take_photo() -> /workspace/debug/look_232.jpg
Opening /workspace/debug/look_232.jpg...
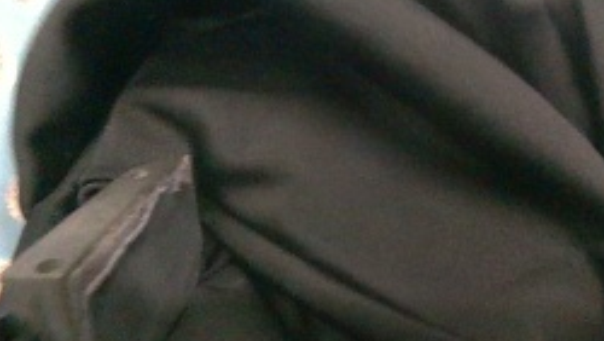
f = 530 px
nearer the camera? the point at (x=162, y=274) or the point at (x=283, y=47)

point at (x=162, y=274)

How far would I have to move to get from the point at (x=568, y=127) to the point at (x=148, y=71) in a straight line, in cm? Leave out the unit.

9.1

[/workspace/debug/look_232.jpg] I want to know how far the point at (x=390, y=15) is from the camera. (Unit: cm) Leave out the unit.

9.7

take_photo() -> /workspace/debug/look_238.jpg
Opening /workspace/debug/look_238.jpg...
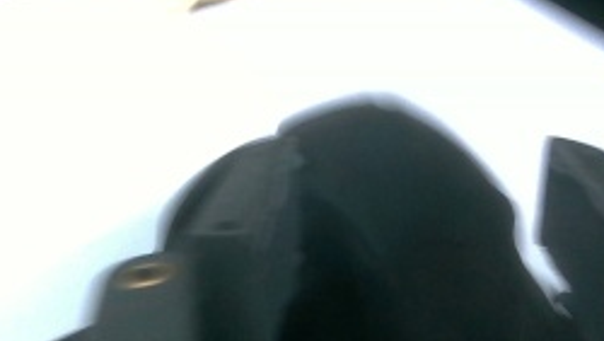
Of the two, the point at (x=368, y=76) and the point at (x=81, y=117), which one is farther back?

point at (x=368, y=76)

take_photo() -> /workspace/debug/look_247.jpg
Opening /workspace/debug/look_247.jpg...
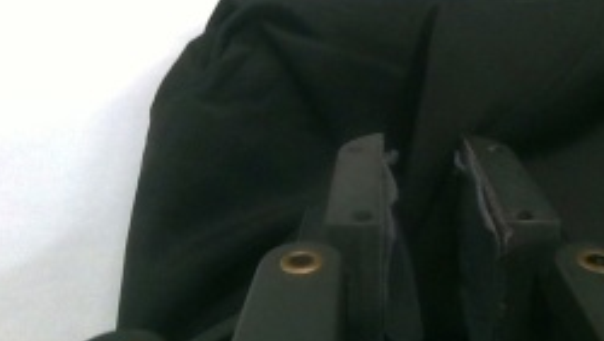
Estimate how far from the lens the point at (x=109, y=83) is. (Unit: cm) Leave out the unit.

21.2

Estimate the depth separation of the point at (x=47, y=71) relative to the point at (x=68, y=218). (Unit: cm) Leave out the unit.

3.3

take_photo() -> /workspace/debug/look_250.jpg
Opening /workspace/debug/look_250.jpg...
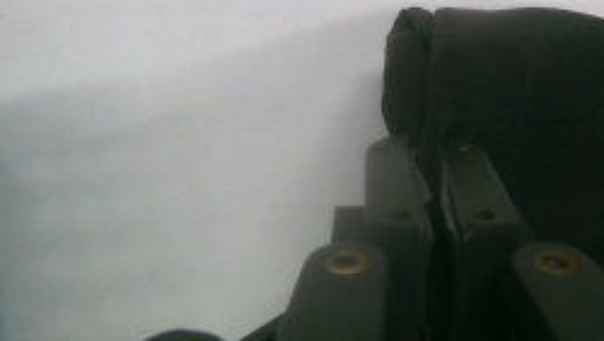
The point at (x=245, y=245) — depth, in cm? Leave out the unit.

16.2

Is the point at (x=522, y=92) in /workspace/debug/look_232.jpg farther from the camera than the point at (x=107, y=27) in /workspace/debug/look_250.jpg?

No

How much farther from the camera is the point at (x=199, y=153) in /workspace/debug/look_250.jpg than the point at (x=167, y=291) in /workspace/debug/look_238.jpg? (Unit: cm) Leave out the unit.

10.4

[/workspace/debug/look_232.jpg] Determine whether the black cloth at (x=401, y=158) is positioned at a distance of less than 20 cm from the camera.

Yes

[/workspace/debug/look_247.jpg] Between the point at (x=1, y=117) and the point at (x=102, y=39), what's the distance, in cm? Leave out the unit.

5.2

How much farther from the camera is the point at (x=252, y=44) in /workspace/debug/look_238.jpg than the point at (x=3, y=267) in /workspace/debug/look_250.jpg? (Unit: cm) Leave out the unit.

21.4

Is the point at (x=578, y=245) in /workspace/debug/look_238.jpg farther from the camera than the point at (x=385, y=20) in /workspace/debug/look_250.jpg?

No

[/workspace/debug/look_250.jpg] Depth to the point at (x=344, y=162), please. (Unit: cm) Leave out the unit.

17.3

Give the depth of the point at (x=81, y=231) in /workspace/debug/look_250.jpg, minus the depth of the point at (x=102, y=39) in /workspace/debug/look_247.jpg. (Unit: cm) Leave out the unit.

-6.5

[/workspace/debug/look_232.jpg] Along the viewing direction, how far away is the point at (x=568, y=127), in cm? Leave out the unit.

9.3

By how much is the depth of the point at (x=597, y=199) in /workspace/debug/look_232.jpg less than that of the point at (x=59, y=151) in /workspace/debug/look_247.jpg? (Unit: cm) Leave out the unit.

10.1

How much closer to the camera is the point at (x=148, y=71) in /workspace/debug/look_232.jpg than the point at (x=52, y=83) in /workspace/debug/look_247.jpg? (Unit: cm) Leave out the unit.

8.3

